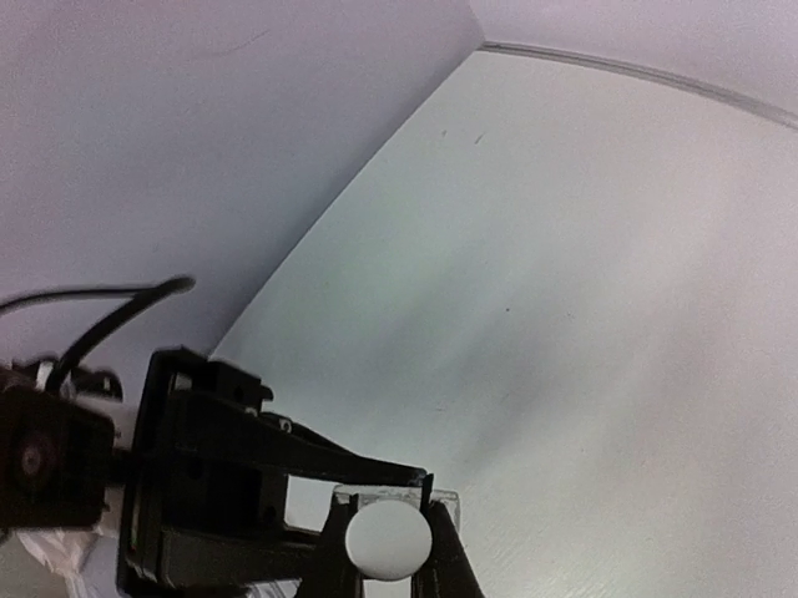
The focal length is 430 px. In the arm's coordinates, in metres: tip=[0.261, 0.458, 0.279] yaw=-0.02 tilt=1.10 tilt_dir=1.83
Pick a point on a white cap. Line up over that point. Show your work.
White cap: pixel (388, 540)
Going straight down, the gripper lands at: (555, 523)
Offset right in the image ≈ 0.009 m, after correcting for the viewing angle (in raw pixels, the point is left of the landing spot)
Offset up in the image ≈ -0.007 m
Image right, in the arm's axes = (cos(yaw), sin(yaw)) = (cos(-0.02), sin(-0.02)) = (1.000, -0.020)
Image up, in the arm's axes = (-sin(yaw), cos(yaw)) = (0.020, 1.000)
Move = offset right × image right + offset up × image up = 0.009 × (1.000, -0.020) + (-0.007) × (0.020, 1.000) = (0.009, -0.007) m
Target = tip + move = (0.261, 0.458) + (0.009, -0.007) = (0.270, 0.451) m
Distance to move = √(0.009² + (-0.007)²) = 0.011 m
Lined up before moving (within 0.02 m)? 0.011 < 0.02, so yes
